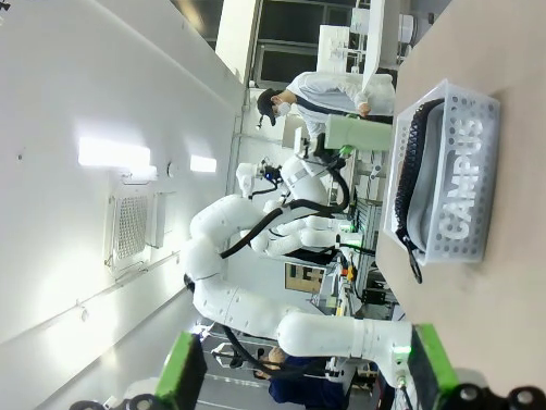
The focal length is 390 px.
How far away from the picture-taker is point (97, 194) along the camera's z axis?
266.8 centimetres

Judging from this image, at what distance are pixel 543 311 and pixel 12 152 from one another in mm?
2274

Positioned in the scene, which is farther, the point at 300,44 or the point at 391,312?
the point at 300,44

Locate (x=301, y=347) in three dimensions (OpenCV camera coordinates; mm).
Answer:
(71, 359, 944)

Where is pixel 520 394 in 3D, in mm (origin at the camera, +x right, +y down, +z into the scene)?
(73, 56, 90)

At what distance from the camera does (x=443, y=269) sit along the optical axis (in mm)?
552

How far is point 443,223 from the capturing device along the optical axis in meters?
0.412

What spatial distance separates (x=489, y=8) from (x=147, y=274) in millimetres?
3569

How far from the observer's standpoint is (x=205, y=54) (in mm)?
4439

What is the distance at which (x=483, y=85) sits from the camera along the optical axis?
1.500ft

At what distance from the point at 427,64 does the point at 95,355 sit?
2.921m

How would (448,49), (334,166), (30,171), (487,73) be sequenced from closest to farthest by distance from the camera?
(487,73), (448,49), (334,166), (30,171)

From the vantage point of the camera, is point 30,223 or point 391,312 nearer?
point 30,223

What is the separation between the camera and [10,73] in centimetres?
167.4

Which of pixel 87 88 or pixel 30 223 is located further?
pixel 87 88

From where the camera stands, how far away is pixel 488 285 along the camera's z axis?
386 millimetres

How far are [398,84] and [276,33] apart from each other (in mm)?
5258

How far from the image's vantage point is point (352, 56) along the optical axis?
15.109ft

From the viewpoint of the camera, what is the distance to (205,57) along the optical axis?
14.577 feet

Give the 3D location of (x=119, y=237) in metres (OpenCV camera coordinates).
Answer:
(-1.250, 0.259, 3.018)

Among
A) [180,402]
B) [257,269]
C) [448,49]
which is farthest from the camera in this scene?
[257,269]

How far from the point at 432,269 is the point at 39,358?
7.809 feet

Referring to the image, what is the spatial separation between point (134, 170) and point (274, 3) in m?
3.961
